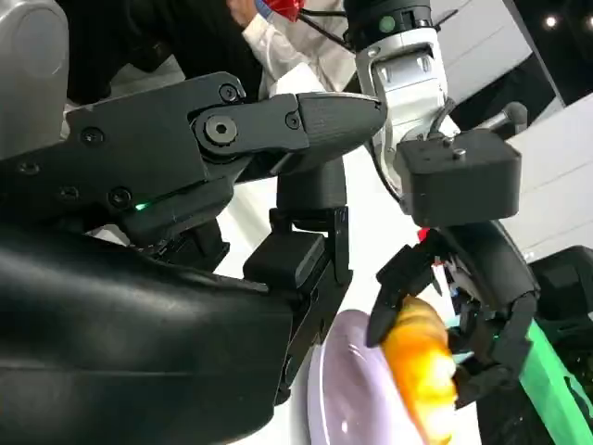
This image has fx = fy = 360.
Find the distance between the surface at (495,374) and the camera.
1. 7.5 cm
2. 13.3 cm
3. 23.4 cm
4. 4.3 cm
=> 3
